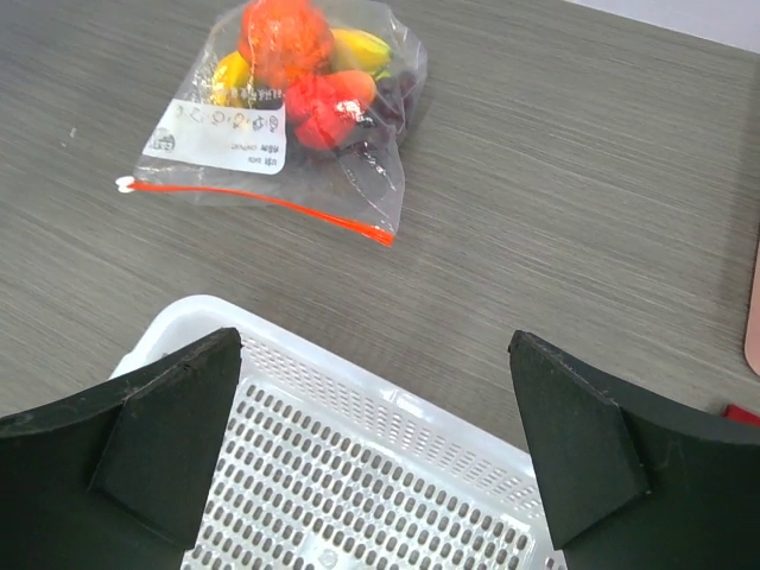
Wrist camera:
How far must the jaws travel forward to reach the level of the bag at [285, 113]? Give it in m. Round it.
0.27 m
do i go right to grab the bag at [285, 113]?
no
